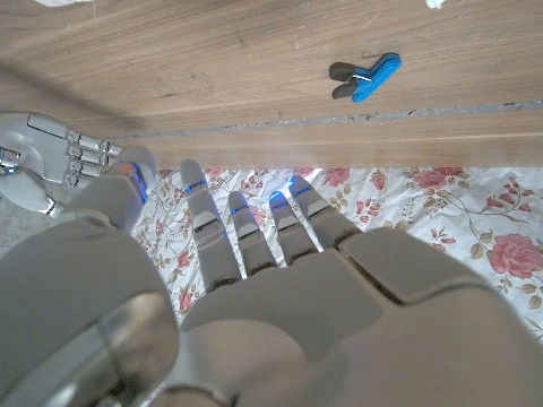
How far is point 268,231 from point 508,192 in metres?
0.530

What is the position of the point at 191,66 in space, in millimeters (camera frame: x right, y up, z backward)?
(-102, 161, -320)

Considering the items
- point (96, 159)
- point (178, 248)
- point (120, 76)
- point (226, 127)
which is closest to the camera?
point (120, 76)

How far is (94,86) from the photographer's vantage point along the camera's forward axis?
38.0 cm

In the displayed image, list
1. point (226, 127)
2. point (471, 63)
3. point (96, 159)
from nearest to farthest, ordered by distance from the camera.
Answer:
point (471, 63) → point (96, 159) → point (226, 127)

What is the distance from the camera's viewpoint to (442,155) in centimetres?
53.3

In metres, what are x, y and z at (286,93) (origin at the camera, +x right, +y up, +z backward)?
(0.021, 0.143, -0.363)

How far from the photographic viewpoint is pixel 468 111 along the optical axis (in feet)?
1.237

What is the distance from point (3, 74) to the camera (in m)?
0.369

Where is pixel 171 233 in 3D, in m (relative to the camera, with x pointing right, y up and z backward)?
(-0.333, -0.092, -0.818)

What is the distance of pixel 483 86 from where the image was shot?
1.064 ft

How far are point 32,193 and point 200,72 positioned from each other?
0.279 meters

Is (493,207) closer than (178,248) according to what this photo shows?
Yes

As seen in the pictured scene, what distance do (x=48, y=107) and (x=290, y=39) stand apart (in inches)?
19.51

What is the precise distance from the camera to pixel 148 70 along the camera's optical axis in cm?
33.5

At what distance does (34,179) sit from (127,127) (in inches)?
8.95

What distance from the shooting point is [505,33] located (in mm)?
249

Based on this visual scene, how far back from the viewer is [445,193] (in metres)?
0.580

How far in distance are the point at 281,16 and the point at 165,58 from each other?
0.153 m

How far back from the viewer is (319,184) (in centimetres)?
68.0

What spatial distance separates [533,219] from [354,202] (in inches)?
12.96

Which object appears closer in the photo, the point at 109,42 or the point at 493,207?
the point at 109,42
